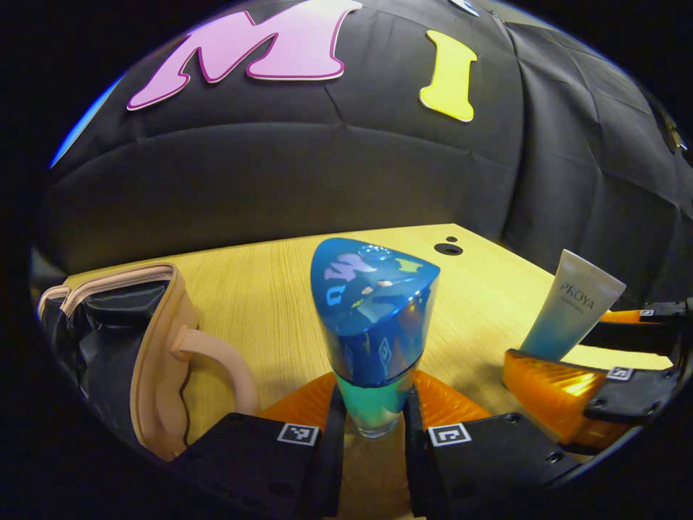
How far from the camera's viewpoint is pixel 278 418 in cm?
7.6

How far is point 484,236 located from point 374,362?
637mm

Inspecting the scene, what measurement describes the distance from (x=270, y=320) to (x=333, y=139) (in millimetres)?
305

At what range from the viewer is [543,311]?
0.358 ft

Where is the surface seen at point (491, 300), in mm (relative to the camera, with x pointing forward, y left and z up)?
(247, -182, -58)

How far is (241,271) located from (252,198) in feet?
0.43

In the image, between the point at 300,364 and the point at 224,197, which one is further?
the point at 224,197

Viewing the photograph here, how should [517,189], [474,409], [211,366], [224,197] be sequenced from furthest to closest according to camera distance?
1. [517,189]
2. [224,197]
3. [211,366]
4. [474,409]

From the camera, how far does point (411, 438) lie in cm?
6.0

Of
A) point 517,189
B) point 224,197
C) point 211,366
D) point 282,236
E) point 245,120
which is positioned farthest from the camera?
point 517,189

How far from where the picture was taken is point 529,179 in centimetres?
44.9

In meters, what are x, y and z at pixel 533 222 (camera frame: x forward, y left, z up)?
(0.476, -0.507, 0.123)

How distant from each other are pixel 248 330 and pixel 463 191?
0.51 metres

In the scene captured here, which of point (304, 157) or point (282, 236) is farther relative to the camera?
point (282, 236)

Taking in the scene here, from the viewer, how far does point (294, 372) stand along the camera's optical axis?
0.546ft

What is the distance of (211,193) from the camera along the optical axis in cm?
31.0

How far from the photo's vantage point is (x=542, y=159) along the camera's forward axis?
0.39 metres

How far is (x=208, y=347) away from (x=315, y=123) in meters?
0.34

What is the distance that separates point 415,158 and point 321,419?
1.444 ft

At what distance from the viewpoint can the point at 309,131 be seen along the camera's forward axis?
0.981 feet

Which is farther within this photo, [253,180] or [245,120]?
[253,180]

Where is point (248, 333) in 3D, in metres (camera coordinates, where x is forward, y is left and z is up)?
(0.205, 0.099, -0.081)

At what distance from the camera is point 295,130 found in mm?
292
